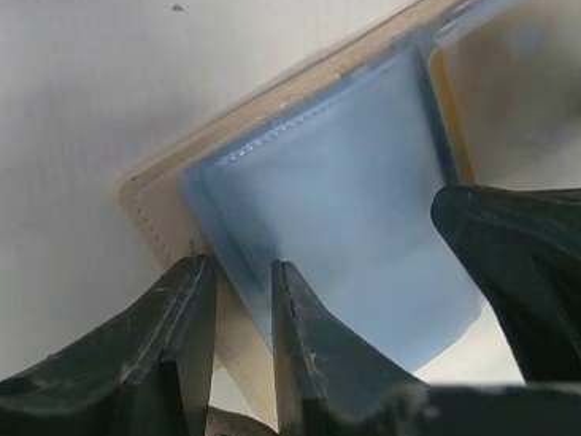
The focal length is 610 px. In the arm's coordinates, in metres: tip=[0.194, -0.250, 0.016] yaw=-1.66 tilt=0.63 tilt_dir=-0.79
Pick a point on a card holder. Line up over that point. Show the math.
Card holder: at (437, 30)
Where the gripper would land: (226, 257)
Error right in the image ≈ 0.059 m
Error up in the image ≈ 0.051 m
Image right, in the arm's axes = (cos(yaw), sin(yaw)) = (cos(-1.66), sin(-1.66)) = (-0.089, -0.996)
Image up, in the arm's axes = (-sin(yaw), cos(yaw)) = (0.996, -0.089)
Move = error right × image right + error up × image up = 0.059 × (-0.089, -0.996) + 0.051 × (0.996, -0.089) = (0.046, -0.063) m
New position = tip + move = (0.194, -0.250) + (0.046, -0.063) = (0.240, -0.313) m
Distance to move = √(0.046² + (-0.063)²) = 0.078 m
Already lined up (within 0.02 m)? 0.078 ≥ 0.02, so no
